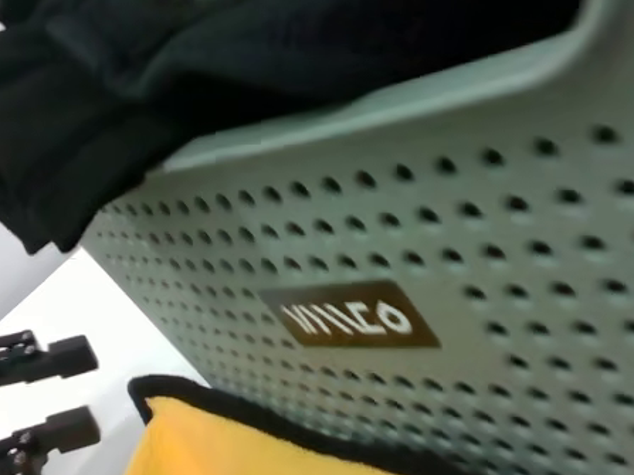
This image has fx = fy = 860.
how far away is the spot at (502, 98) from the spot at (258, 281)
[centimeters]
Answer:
~11.7 cm
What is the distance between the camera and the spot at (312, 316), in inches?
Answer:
~8.7 in
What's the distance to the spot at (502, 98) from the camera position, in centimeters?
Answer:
~12.2 cm
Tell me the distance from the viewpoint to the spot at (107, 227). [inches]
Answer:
~10.9 in
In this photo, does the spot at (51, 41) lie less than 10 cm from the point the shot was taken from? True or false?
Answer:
False
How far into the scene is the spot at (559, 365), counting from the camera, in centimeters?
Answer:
~17.3 cm
